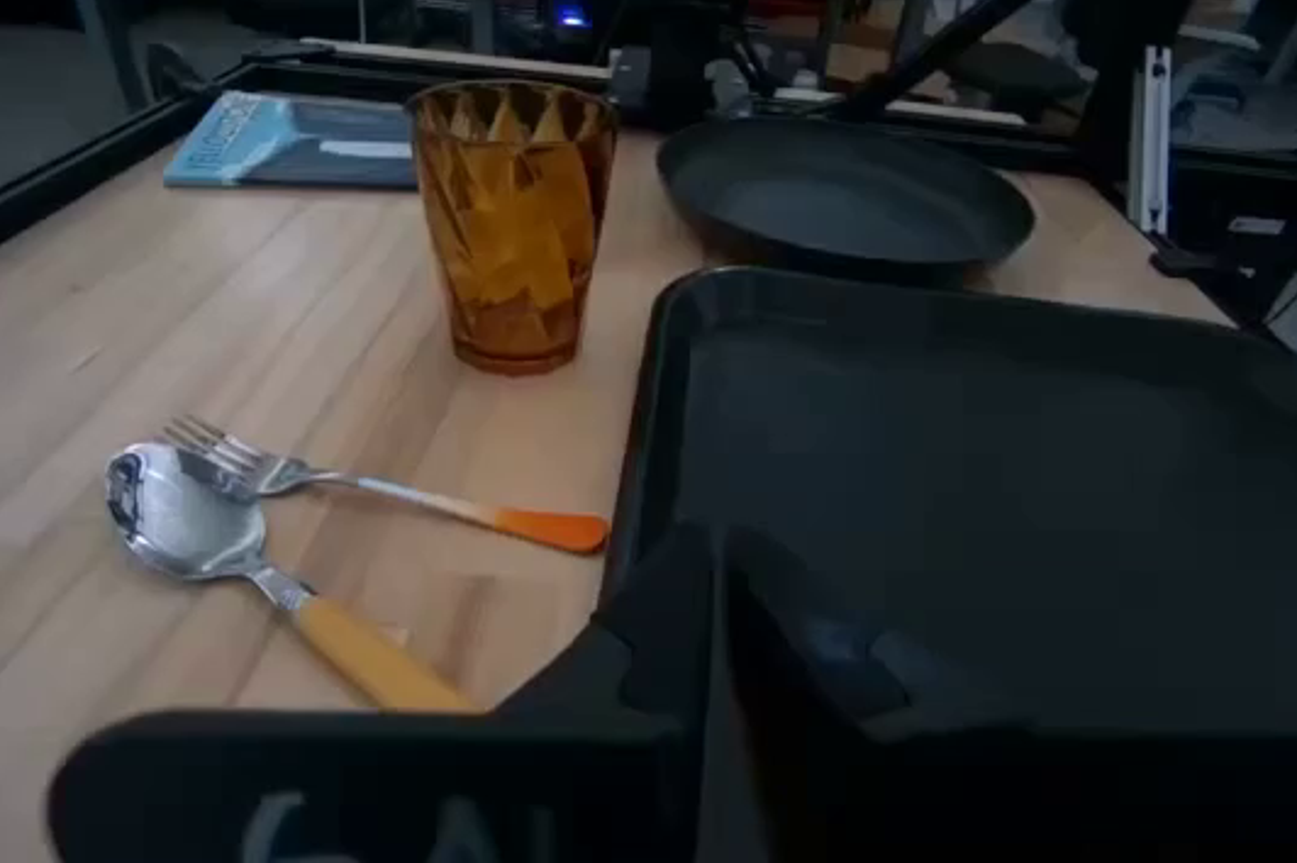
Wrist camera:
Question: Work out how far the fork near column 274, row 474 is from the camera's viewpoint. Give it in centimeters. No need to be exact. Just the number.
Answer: 30

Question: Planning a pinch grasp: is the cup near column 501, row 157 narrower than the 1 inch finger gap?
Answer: No

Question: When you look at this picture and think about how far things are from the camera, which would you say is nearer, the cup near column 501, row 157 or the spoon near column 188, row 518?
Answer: spoon

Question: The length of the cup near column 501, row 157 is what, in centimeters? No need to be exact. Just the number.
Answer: 13

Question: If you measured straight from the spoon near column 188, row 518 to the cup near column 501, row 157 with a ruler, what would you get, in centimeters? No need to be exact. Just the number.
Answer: 17

